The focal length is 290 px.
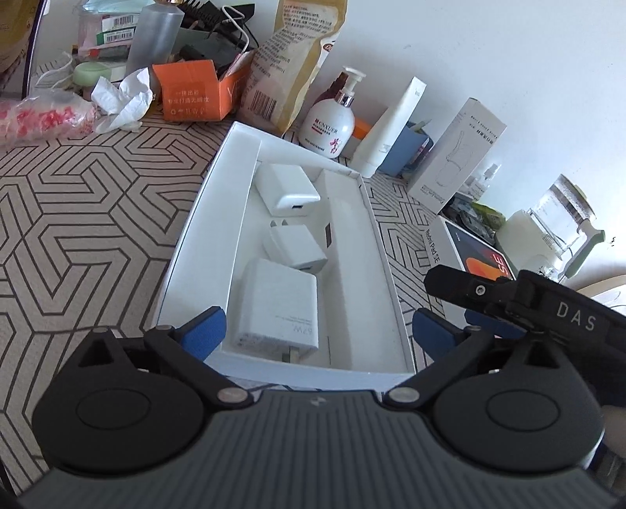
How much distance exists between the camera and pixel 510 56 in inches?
15.87

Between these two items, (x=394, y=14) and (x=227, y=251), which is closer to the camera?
(x=227, y=251)

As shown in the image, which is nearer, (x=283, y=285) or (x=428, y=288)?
(x=428, y=288)

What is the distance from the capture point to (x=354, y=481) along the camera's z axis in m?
0.037

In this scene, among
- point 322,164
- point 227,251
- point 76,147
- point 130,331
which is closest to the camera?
point 130,331

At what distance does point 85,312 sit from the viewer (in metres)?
0.140

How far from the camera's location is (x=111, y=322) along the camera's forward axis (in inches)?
5.75

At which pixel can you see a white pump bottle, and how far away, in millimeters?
(330, 125), 411 millimeters

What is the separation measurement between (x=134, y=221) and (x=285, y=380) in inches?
6.75

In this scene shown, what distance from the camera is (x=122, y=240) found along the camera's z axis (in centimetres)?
19.0

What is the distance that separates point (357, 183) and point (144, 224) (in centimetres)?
25.2

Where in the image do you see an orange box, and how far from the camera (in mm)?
(196, 92), 300 mm

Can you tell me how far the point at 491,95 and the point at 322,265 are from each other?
521mm

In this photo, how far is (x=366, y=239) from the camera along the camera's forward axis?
0.281 metres

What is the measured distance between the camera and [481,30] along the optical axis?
38.3 cm

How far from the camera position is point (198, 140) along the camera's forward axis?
0.325 m

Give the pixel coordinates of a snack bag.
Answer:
(297, 58)

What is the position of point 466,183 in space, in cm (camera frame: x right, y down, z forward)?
(34.3, -13.3, 59.7)

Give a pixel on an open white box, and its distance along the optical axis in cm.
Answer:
(196,231), 19.0 cm

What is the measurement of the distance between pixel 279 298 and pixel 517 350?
0.137 metres

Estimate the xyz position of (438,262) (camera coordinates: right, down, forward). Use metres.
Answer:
(0.161, 0.027, 0.364)
